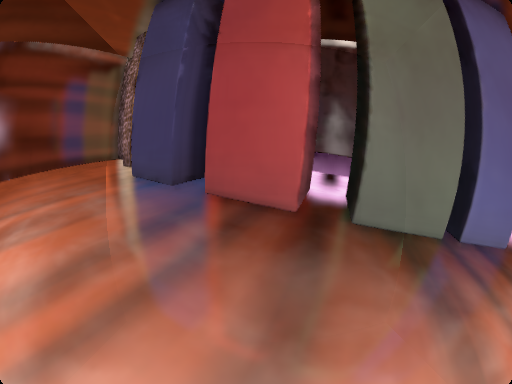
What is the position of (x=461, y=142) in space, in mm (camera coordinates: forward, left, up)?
(73, -141, 34)

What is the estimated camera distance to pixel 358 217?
11.6 centimetres

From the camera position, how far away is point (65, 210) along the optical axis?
0.290 ft

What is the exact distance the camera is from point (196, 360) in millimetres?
31

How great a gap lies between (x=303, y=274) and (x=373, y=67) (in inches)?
5.09

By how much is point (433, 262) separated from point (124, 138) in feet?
1.290

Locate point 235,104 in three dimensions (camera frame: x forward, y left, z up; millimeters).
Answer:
(133, 15, 66)

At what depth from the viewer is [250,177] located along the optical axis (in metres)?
0.141

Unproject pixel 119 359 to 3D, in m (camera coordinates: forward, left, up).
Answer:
(0.024, 0.032, -0.040)

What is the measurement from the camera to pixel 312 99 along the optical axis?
12.9 cm

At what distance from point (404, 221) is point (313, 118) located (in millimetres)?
107

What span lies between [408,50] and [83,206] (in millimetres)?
257

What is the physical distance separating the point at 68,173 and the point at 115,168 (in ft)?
0.282

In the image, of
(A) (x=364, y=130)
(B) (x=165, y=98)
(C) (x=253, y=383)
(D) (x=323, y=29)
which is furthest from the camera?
(D) (x=323, y=29)

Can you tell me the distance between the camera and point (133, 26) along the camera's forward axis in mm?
178

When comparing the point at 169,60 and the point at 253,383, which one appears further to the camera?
the point at 169,60

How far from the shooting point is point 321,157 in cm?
40.6

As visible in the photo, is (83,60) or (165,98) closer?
(165,98)

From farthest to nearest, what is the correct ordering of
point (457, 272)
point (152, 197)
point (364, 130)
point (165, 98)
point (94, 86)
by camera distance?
point (94, 86), point (165, 98), point (152, 197), point (364, 130), point (457, 272)

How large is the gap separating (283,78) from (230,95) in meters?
0.043

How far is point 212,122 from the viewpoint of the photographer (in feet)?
0.471

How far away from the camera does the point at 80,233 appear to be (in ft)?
0.229

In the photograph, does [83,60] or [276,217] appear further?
[83,60]
